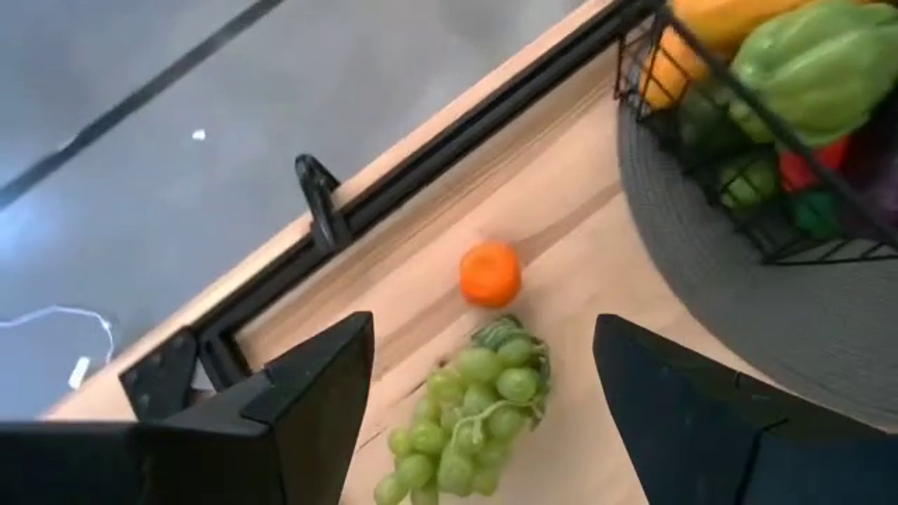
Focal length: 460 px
how far away is the red pepper from the gripper's fingertips in x, y and z? use cm and camera axes x right, y down, z forward, measuring from the fingertips.
=> 18.1, -6.5, 14.0
